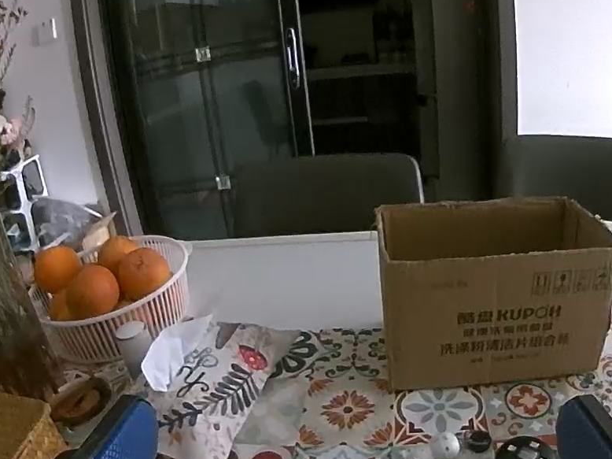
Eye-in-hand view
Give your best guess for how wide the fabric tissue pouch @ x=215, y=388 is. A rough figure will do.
A gripper closing on the fabric tissue pouch @ x=215, y=388 needs an opening of about 8 centimetres.

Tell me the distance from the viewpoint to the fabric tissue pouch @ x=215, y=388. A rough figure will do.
The z-distance from the camera to the fabric tissue pouch @ x=215, y=388 is 44 centimetres.

